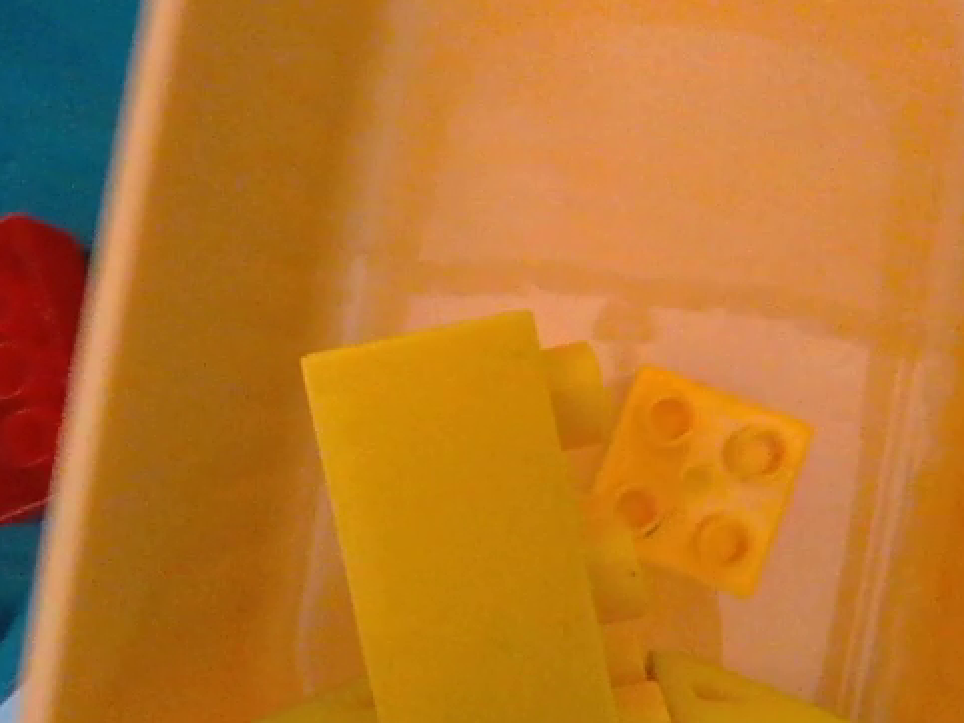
Prompt: Using a camera frame where z increases straight out from the lens, is the z value of the plain yellow-orange block at (x=466, y=544) larger than that of the yellow lego at (x=701, y=468)?
Response: No.

Prompt: Would nudging the yellow lego at (x=701, y=468) rightward in the camera's view give it more room from the plain yellow-orange block at (x=466, y=544)?
Response: Yes.

Prompt: If the plain yellow-orange block at (x=466, y=544) were pushed sideways until it fit snugly against the yellow lego at (x=701, y=468), which way would it travel in the photo, left or right?
Response: Right.

